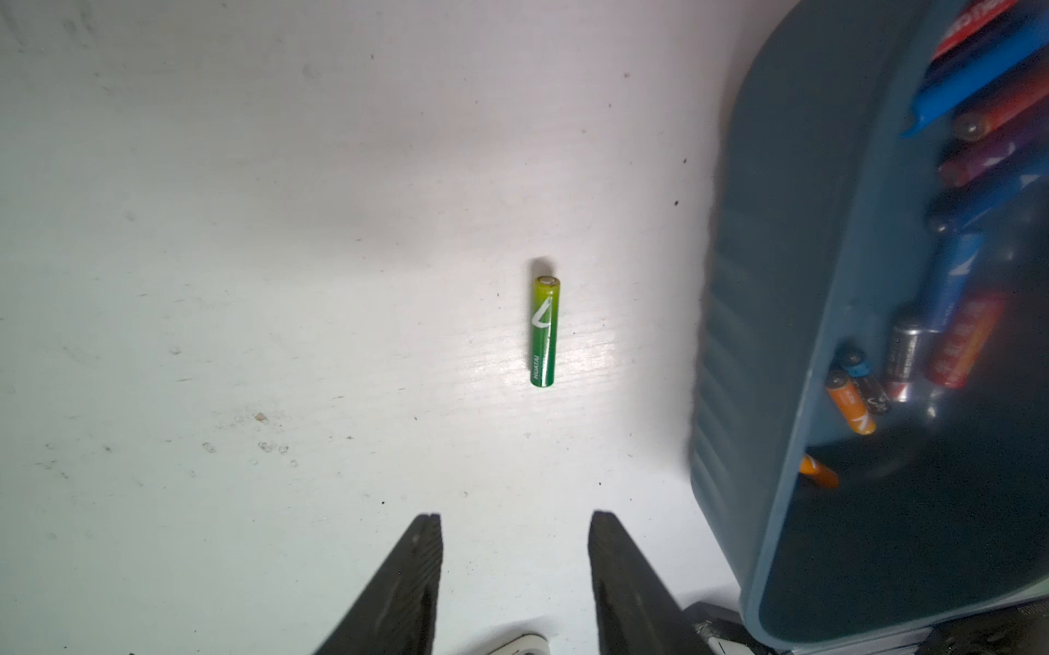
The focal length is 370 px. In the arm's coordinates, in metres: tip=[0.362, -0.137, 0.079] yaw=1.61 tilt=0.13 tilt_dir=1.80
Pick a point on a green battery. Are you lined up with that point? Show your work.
Green battery: at (543, 332)
Where the gripper would land: (499, 376)
Gap right in the image ≈ 0.016 m
Gap up in the image ≈ 0.023 m
Image right, in the arm's axes = (cos(yaw), sin(yaw)) = (cos(1.61), sin(1.61)) = (-0.039, 0.999)
Image up, in the arm's axes = (-sin(yaw), cos(yaw)) = (-0.999, -0.039)
Move = gap right × image right + gap up × image up = 0.016 × (-0.039, 0.999) + 0.023 × (-0.999, -0.039) = (-0.024, 0.015) m
Goal = tip + move = (0.362, -0.137) + (-0.024, 0.015) = (0.338, -0.122) m
Length of the move = √((-0.024)² + 0.015²) = 0.028 m
Lined up (within 0.02 m)? 0.028 ≥ 0.02, so no
